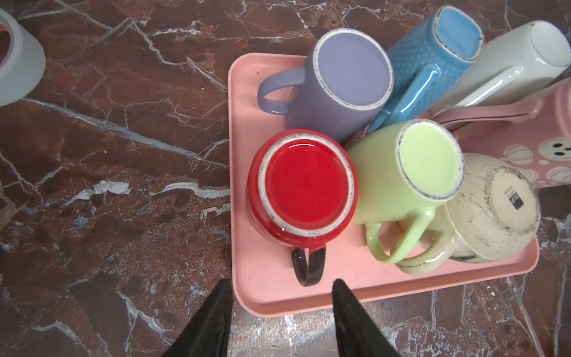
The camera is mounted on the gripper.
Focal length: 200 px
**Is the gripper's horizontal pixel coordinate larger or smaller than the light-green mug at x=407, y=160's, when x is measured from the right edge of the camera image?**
larger

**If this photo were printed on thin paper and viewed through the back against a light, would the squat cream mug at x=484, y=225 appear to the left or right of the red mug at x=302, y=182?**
left

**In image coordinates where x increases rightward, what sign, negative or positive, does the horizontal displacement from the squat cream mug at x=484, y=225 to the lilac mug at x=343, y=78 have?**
negative

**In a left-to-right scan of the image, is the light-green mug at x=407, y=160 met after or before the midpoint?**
after

